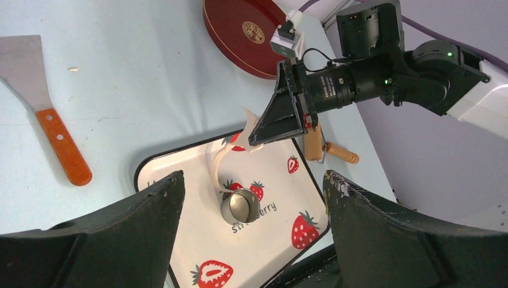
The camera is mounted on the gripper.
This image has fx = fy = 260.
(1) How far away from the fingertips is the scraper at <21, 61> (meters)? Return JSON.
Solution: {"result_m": 0.406}
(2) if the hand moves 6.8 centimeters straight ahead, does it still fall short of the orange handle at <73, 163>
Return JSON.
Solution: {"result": true}
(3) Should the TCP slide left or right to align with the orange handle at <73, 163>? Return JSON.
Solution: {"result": "left"}
